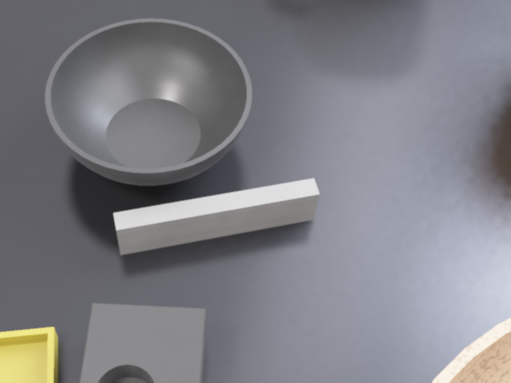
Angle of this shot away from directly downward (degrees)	35
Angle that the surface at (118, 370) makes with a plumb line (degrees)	1
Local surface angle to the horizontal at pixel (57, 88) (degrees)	77
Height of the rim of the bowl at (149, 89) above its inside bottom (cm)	3.2
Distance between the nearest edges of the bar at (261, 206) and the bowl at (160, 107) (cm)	0.9
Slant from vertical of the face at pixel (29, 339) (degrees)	1
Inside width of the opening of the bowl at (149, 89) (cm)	8.7
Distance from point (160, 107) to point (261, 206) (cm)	8.4
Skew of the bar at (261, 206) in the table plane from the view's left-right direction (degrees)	14
